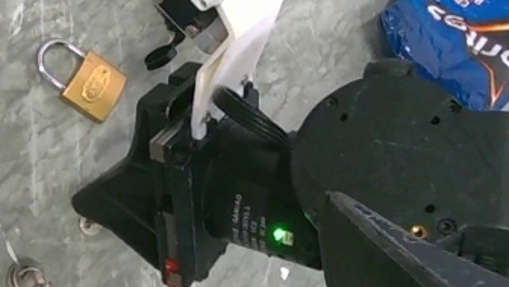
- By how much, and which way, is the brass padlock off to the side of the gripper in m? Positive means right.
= -0.047
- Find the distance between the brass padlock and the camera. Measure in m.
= 0.371
